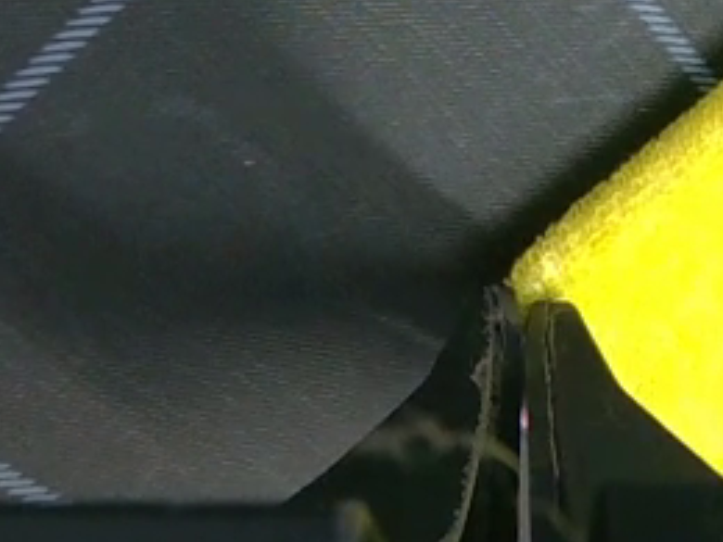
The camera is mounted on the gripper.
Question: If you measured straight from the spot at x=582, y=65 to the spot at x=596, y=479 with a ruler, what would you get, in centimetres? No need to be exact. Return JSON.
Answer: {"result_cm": 8}

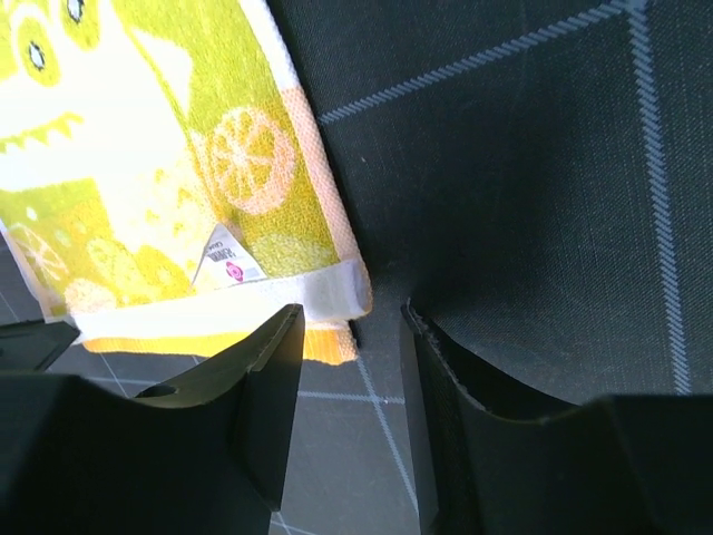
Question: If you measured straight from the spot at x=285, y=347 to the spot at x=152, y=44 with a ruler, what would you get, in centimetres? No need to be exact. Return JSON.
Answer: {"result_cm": 11}

